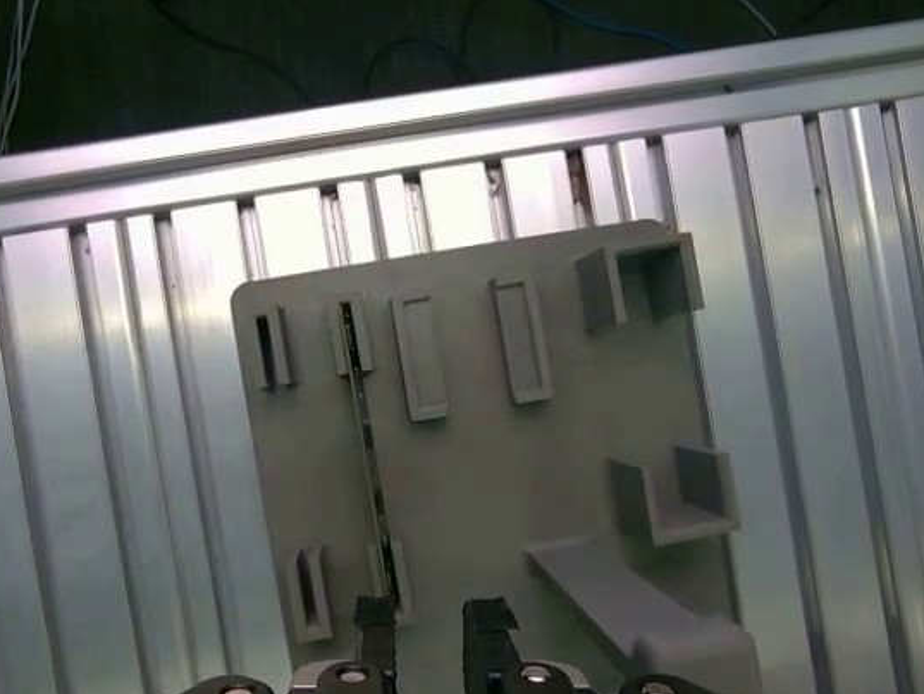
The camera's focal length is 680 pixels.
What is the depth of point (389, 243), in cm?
32.2
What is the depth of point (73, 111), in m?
1.15
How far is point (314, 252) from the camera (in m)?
0.32
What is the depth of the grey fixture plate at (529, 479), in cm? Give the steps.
Actual size ~ 20.8 cm
Edges: (267, 515), (707, 443)
Size in pixels = sqrt((707 - 267)**2 + (515 - 443)**2) = 446 px
Depth = focal length * actual size / size in pixels = 680 * 20.8 / 446 = 31.7 cm
